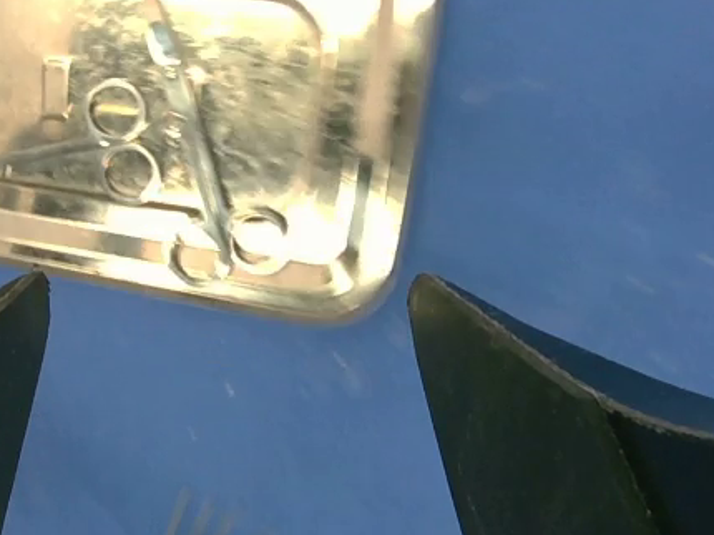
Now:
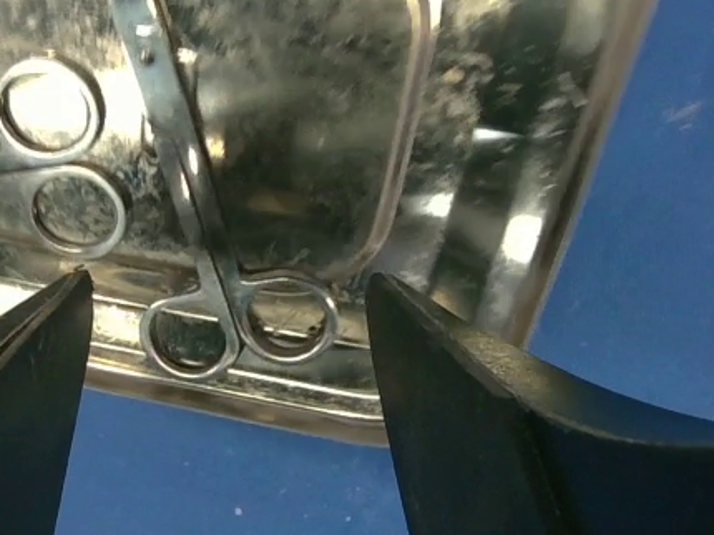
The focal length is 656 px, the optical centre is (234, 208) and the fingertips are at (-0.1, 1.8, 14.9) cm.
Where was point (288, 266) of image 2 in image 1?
[255, 205]
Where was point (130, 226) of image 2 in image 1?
[162, 183]
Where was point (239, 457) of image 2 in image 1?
[234, 345]
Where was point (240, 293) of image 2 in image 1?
[228, 226]
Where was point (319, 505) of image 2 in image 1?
[286, 378]
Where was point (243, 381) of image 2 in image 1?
[233, 289]
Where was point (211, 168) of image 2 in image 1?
[210, 143]
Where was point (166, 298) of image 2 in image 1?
[182, 232]
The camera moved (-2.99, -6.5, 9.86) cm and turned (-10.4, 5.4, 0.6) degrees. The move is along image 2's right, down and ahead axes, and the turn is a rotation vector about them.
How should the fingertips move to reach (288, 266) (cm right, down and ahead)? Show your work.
In image 1: (255, 205)
Lens distortion: small
Corrected for the turn = (255, 205) rotated by (10.4, -5.4, -0.6) degrees = (192, 84)
Parallax in y = 84 − 266 = -182 px
Pixels from centre = 84 − 208 = -124 px
Depth = (focal length × move down − pixels from centre × move ahead) ÷ parallax = (656 × (-6.5) − (-124) × 9.86) ÷ (-182) = (-4264 − (-1222.64)) ÷ (-182) = -3041.36 ÷ (-182) = 16.7 cm
Right of the camera = (x − centre x) × depth ÷ focal length = (288 − 234) × 16.7 ÷ 656 = 1.4 cm
Down from the camera = (y − centre y) × depth ÷ focal length = (266 − 208) × 16.7 ÷ 656 = 1.5 cm
Offset = (right, down, depth) − fingertips = (1.4, 1.5, 16.7) − (-0.1, 1.8, 14.9) = (1.5, -0.3, 1.8) cm
Between the fingers? maybe
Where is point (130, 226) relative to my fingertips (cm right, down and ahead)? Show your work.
In image 1: (162, 183)
Lens distortion: small
Corrected for the turn = (162, 183) rotated by (10.4, -5.4, -0.6) degrees = (95, 61)
Parallax in y = 61 − 226 = -165 px
Pixels from centre = 61 − 208 = -147 px
Depth = (focal length × move down − pixels from centre × move ahead) ÷ parallax = (656 × (-6.5) − (-147) × 9.86) ÷ (-165) = (-4264 − (-1449.42)) ÷ (-165) = -2814.58 ÷ (-165) = 17.1 cm
Right of the camera = (x − centre x) × depth ÷ focal length = (130 − 234) × 17.1 ÷ 656 = -2.7 cm
Down from the camera = (y − centre y) × depth ÷ focal length = (226 − 208) × 17.1 ÷ 656 = 0.5 cm
Offset = (right, down, depth) − fingertips = (-2.7, 0.5, 17.1) − (-0.1, 1.8, 14.9) = (-2.6, -1.3, 2.2) cm
Between the fingers? no
